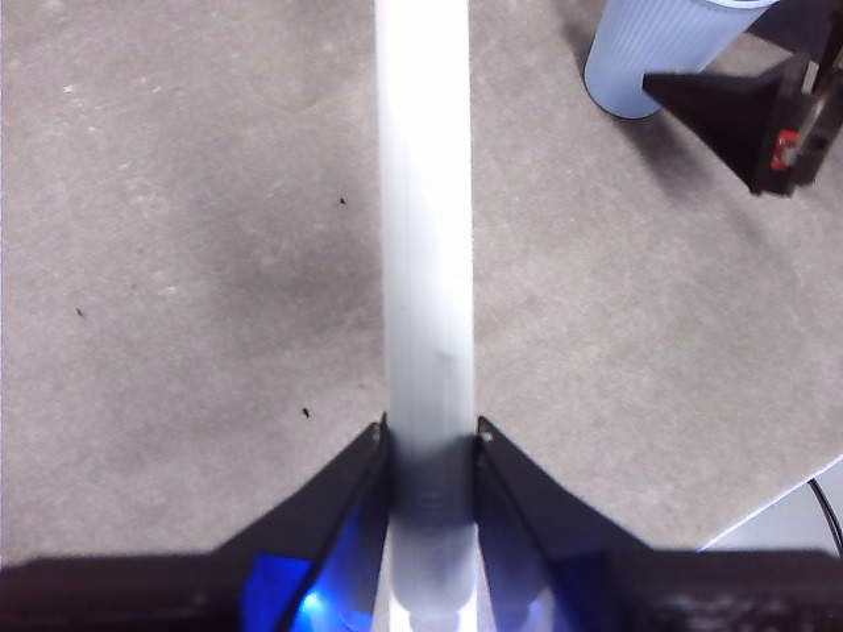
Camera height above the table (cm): 31
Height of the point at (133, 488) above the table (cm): 0
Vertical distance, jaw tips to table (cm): 18
